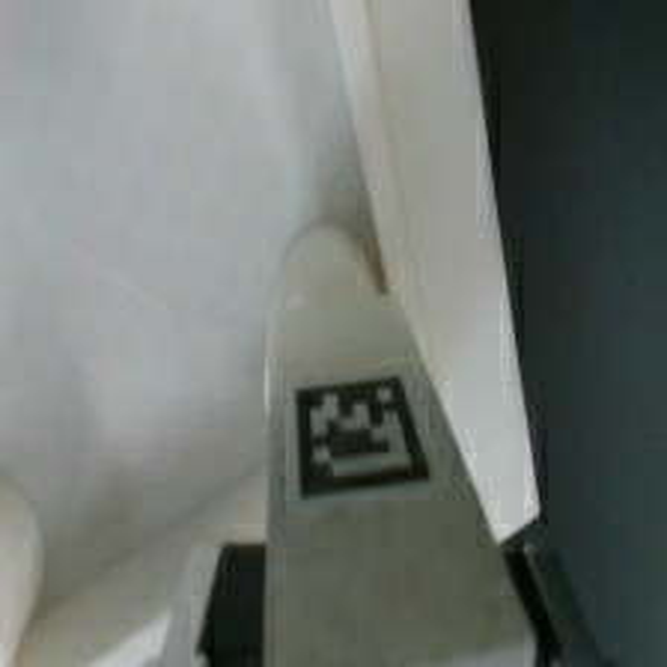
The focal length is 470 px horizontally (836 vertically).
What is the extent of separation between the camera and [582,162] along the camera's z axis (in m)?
0.141

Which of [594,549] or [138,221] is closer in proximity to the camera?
[138,221]

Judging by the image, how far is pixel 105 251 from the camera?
0.434 feet

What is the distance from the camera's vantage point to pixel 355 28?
102 mm

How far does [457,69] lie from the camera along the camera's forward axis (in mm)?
104

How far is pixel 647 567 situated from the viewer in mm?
178

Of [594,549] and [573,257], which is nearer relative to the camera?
[573,257]

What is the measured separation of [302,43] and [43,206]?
0.245 ft

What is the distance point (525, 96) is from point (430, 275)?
48mm

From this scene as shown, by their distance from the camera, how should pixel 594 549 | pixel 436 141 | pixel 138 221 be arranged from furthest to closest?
pixel 594 549
pixel 138 221
pixel 436 141

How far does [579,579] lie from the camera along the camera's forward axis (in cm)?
17.6

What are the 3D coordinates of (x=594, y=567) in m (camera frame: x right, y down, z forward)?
(0.095, 0.050, 0.176)

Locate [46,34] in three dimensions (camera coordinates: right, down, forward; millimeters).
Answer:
(-74, -42, 119)

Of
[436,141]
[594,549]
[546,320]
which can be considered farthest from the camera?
[594,549]

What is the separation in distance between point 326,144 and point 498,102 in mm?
50

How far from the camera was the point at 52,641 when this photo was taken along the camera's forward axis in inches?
5.83

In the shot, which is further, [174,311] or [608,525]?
[608,525]

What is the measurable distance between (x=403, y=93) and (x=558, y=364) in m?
0.085

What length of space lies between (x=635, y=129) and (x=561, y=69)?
0.088 feet

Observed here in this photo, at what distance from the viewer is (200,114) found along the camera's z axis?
0.415 feet

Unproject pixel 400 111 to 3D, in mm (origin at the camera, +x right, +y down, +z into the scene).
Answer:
(14, -27, 106)

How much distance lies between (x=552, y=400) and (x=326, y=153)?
0.295 ft

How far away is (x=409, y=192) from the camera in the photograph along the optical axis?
110mm
